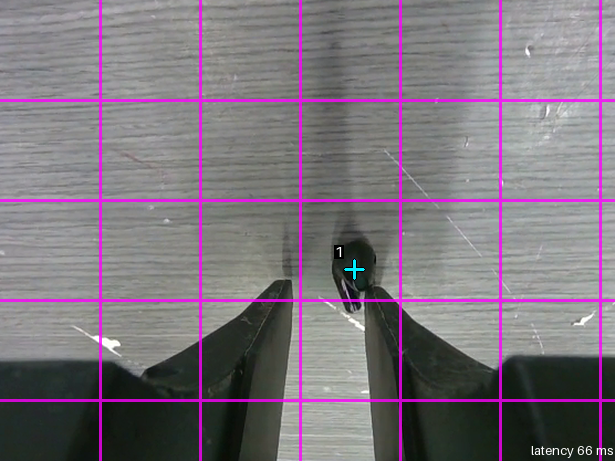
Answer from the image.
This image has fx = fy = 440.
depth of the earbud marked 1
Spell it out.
One hundred forty-one millimetres.
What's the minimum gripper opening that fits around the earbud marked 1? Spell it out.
Fourteen millimetres.
